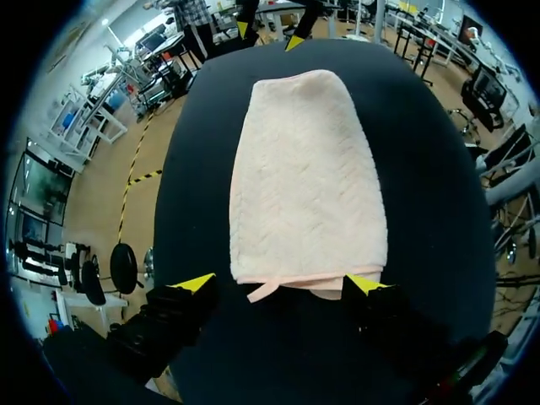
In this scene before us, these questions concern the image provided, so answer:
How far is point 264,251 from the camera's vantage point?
0.22m

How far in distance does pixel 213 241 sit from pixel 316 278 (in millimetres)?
150

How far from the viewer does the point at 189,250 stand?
0.24 meters

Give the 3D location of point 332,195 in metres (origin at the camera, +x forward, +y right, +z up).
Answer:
(0.225, 0.073, 0.017)

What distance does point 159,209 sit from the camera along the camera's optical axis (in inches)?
10.81

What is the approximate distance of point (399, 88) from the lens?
278mm

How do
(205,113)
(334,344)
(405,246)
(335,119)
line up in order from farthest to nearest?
(205,113) → (335,119) → (405,246) → (334,344)

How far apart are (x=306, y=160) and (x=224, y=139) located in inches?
6.10

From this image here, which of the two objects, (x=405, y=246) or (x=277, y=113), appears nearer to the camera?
(x=405, y=246)

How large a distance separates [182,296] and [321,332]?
0.19 meters

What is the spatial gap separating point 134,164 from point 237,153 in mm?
1843

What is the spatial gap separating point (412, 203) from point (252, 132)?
0.909 feet

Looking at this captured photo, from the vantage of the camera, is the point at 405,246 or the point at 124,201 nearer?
the point at 405,246

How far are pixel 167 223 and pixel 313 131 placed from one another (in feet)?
0.93

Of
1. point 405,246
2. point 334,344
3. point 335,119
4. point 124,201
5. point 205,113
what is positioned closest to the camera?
point 334,344

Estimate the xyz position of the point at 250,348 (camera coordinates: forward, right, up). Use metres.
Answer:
(0.188, -0.036, -0.191)

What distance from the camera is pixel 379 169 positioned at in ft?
0.77

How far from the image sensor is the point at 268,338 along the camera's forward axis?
0.19 metres

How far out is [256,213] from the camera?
0.23m

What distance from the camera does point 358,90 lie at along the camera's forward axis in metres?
0.29

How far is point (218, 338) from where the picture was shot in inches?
7.73

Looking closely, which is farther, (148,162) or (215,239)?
(148,162)

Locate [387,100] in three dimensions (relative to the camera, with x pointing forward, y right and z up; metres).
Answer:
(0.270, 0.232, 0.226)
